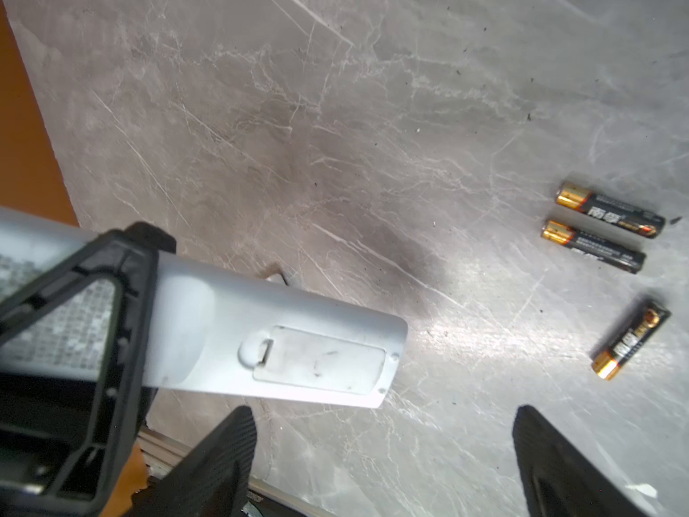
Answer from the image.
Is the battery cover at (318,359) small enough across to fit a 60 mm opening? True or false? True
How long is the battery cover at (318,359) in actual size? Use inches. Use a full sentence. The maximum extent of the battery cover at (318,359) is roughly 2.3 in.
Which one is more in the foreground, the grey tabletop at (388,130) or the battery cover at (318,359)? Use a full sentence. Looking at the grey tabletop at (388,130) and the battery cover at (318,359), what sits nearer the lens is the battery cover.
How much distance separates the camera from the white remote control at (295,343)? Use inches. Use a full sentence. From where the picture was taken, the white remote control at (295,343) is about 5.3 in away.
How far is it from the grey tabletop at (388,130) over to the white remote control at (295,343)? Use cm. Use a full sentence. In the real scene, the grey tabletop at (388,130) and the white remote control at (295,343) are separated by 12.7 cm, point to point.
